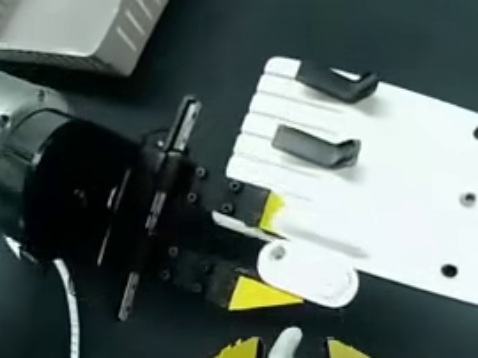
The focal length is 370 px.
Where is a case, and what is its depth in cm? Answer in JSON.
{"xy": [317, 277], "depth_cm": 17.6}
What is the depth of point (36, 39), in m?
0.392
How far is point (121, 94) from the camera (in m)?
0.352
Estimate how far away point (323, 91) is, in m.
0.299
